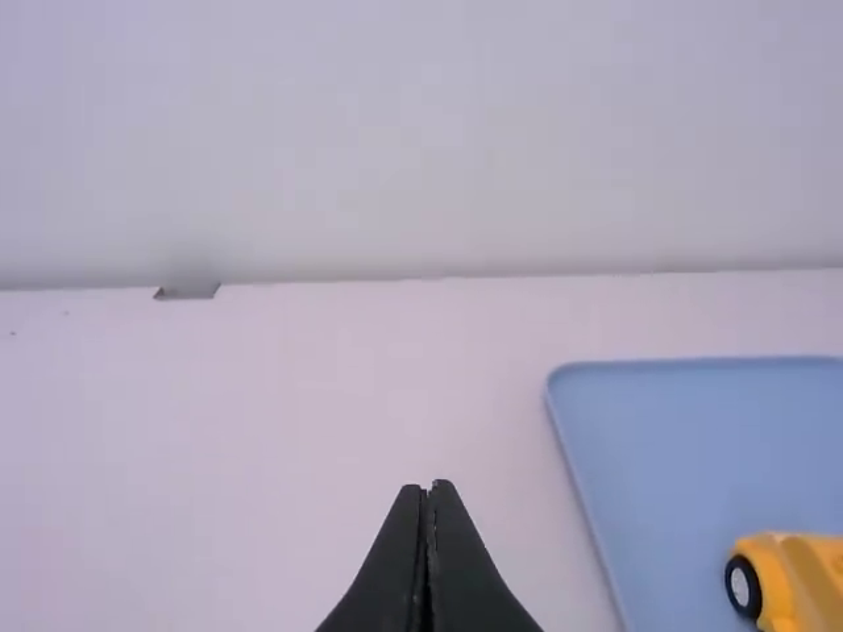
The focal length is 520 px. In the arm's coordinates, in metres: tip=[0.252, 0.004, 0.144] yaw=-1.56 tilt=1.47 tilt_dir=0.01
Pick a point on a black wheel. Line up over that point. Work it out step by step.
Black wheel: pixel (742, 578)
Where the gripper would land: below the image
Gap right in the image ~ 0.157 m
Gap up in the image ~ 0.089 m
Image right, in the arm's axes = (cos(yaw), sin(yaw)) = (cos(-1.56), sin(-1.56)) = (0.011, -1.000)
Image up, in the arm's axes = (-sin(yaw), cos(yaw)) = (1.000, 0.011)
Move = gap right * image right + gap up * image up = 0.157 * (0.011, -1.000) + 0.089 * (1.000, 0.011) = (0.091, -0.156) m
Target = tip + move = (0.252, 0.004) + (0.091, -0.156) = (0.343, -0.152) m
Length of the move = sqrt(0.091**2 + (-0.156)**2) = 0.181 m
Lined up to begin with (within 0.02 m)? 0.181 >= 0.02, so no
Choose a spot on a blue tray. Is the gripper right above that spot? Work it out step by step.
Blue tray: pixel (692, 454)
Where the gripper would land: below the image
Gap right in the image ~ 0.178 m
Gap up in the image ~ 0.188 m
Image right, in the arm's axes = (cos(yaw), sin(yaw)) = (cos(-1.56), sin(-1.56)) = (0.011, -1.000)
Image up, in the arm's axes = (-sin(yaw), cos(yaw)) = (1.000, 0.011)
Move = gap right * image right + gap up * image up = 0.178 * (0.011, -1.000) + 0.188 * (1.000, 0.011) = (0.190, -0.176) m
Target = tip + move = (0.252, 0.004) + (0.190, -0.176) = (0.442, -0.172) m
Length of the move = sqrt(0.190**2 + (-0.176)**2) = 0.259 m
Lined up (within 0.02 m)? 0.259 >= 0.02, so no
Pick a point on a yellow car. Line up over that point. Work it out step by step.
Yellow car: pixel (783, 578)
Where the gripper would land: below the image
Gap right in the image ~ 0.163 m
Gap up in the image ~ 0.076 m
Image right, in the arm's axes = (cos(yaw), sin(yaw)) = (cos(-1.56), sin(-1.56)) = (0.011, -1.000)
Image up, in the arm's axes = (-sin(yaw), cos(yaw)) = (1.000, 0.011)
Move = gap right * image right + gap up * image up = 0.163 * (0.011, -1.000) + 0.076 * (1.000, 0.011) = (0.078, -0.162) m
Target = tip + move = (0.252, 0.004) + (0.078, -0.162) = (0.330, -0.158) m
Length of the move = sqrt(0.078**2 + (-0.162)**2) = 0.180 m
Lined up to begin with (within 0.02 m)? 0.180 >= 0.02, so no
